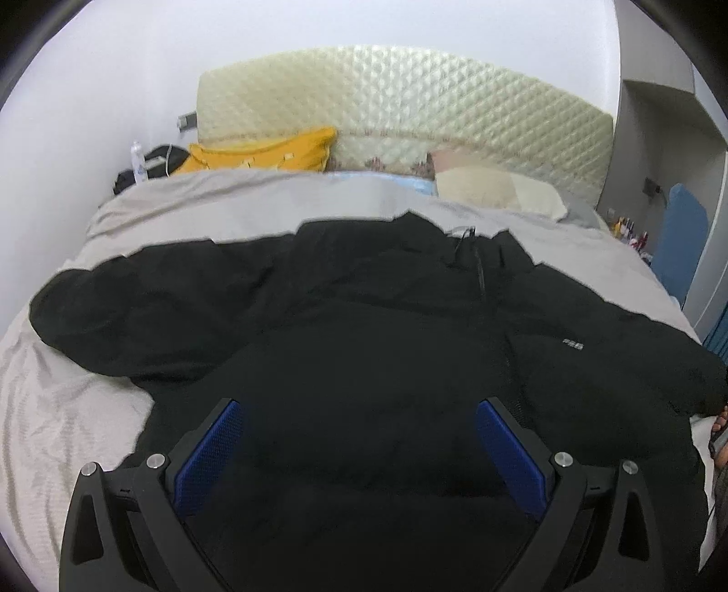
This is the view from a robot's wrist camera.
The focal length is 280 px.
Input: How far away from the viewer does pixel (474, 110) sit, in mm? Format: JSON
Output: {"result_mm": 711}
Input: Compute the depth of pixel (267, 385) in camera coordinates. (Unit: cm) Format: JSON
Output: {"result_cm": 19.4}
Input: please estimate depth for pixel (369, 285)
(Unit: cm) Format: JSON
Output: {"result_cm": 28.5}
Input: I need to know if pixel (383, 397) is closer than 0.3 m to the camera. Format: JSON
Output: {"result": true}
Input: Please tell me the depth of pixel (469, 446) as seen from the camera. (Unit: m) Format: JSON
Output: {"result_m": 0.157}
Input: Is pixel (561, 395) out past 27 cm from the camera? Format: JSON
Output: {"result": false}
